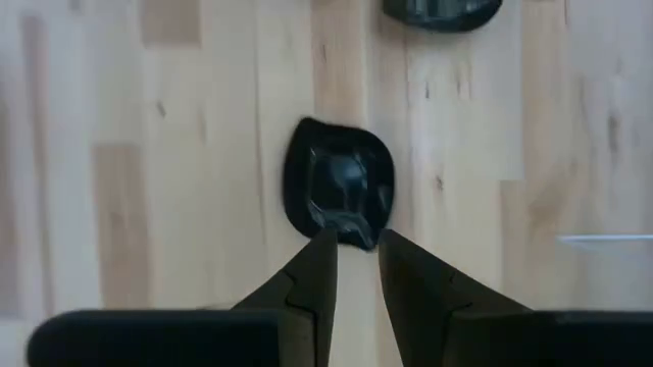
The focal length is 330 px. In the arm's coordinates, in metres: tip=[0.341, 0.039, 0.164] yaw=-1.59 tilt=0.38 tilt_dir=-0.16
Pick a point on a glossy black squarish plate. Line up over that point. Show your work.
Glossy black squarish plate: at (339, 168)
Going straight down, the gripper lands at: (328, 211)
Gap right in the image ≈ 0.007 m
Gap up in the image ≈ 0.033 m
Image right, in the arm's axes = (cos(yaw), sin(yaw)) = (cos(-1.59), sin(-1.59)) = (-0.019, -1.000)
Image up, in the arm's axes = (-sin(yaw), cos(yaw)) = (1.000, -0.019)
Move = gap right * image right + gap up * image up = 0.007 * (-0.019, -1.000) + 0.033 * (1.000, -0.019) = (0.033, -0.008) m
Goal = tip + move = (0.341, 0.039) + (0.033, -0.008) = (0.374, 0.031) m
Distance to move = sqrt(0.033^2 + (-0.008)^2) = 0.034 m
Lined up to begin with (within 0.02 m)? 0.034 >= 0.02, so no
